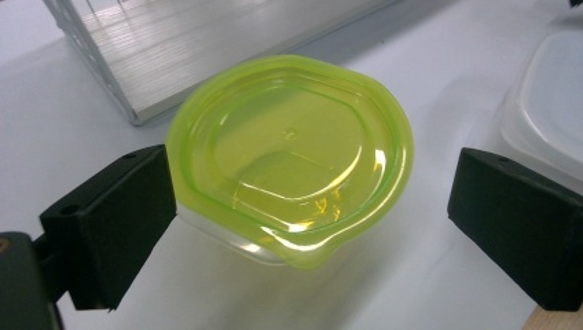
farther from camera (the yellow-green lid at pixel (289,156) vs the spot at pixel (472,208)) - The yellow-green lid at pixel (289,156).
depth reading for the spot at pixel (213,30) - 0.262 meters.
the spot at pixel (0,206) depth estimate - 0.176 meters.
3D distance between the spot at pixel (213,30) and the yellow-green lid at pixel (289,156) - 0.157 meters.
